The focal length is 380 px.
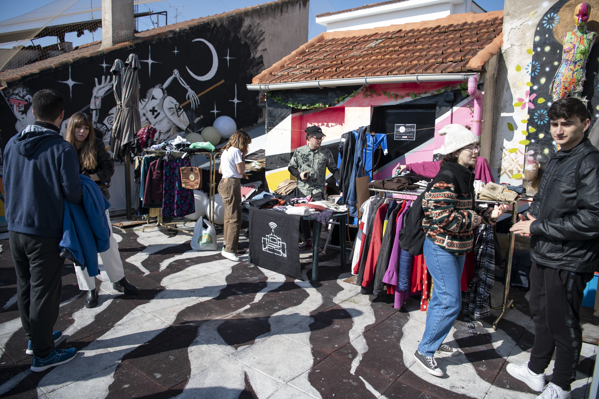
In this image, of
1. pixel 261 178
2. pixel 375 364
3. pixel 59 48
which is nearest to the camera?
pixel 375 364

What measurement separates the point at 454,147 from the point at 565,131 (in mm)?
688

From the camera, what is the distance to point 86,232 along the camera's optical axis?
3.03 meters

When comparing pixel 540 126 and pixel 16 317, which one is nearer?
pixel 16 317

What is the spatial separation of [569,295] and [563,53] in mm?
4205

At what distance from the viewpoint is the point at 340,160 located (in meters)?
6.27

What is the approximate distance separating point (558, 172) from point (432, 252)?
3.30 feet

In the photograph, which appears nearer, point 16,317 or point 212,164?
point 16,317

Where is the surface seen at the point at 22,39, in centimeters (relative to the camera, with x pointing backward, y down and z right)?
(-895, -376, -652)

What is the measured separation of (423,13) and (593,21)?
545 centimetres

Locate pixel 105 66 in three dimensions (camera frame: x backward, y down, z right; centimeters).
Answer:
(-1033, -363, -528)

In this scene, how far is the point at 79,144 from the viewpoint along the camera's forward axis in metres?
4.01

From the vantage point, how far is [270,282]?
16.0ft

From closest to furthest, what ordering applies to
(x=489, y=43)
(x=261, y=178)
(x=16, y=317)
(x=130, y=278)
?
1. (x=16, y=317)
2. (x=130, y=278)
3. (x=489, y=43)
4. (x=261, y=178)

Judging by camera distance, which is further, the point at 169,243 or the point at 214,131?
the point at 214,131

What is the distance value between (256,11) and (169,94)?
464 centimetres

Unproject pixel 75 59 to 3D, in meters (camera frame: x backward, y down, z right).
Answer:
(-9.80, -3.61, -5.78)

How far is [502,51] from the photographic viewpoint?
5879mm

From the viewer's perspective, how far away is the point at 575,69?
5117mm

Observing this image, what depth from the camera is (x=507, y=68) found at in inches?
230

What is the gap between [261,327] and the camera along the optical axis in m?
3.67

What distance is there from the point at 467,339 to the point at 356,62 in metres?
5.33

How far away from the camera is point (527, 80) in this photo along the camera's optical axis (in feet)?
18.5
